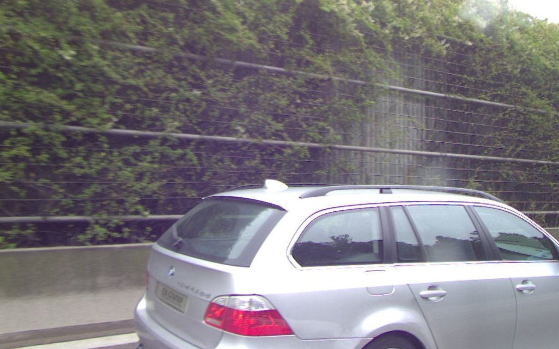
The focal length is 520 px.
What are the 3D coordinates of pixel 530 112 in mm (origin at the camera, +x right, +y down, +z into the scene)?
(4827, -1142, 10196)

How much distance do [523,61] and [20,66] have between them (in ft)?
29.1

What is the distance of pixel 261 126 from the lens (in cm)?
714

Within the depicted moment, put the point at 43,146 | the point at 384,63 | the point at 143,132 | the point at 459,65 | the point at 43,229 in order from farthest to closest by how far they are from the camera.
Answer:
1. the point at 459,65
2. the point at 384,63
3. the point at 143,132
4. the point at 43,146
5. the point at 43,229

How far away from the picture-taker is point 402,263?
316 centimetres

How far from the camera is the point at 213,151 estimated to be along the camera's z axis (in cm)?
697

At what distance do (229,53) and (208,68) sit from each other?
0.51m

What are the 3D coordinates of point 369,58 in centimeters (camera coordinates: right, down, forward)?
(135, -169, 796)

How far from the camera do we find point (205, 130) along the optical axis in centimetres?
654

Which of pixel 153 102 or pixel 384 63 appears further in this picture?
pixel 384 63

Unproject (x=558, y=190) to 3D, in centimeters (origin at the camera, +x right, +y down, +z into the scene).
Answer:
(597, 34, 1135)

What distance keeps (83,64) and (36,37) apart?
541 mm

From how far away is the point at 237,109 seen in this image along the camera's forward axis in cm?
708

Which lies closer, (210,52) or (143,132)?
(143,132)

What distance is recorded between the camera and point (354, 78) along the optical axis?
26.6ft

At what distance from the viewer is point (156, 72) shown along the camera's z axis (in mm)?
6247

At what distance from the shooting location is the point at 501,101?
10211mm

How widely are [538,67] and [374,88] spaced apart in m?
4.31

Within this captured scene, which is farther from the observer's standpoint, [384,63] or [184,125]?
[384,63]

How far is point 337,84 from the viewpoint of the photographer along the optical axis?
8.41 meters

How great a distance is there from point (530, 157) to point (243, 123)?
21.8ft

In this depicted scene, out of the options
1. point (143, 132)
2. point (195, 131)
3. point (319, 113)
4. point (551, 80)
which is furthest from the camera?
point (551, 80)

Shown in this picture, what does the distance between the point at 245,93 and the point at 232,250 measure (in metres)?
5.00
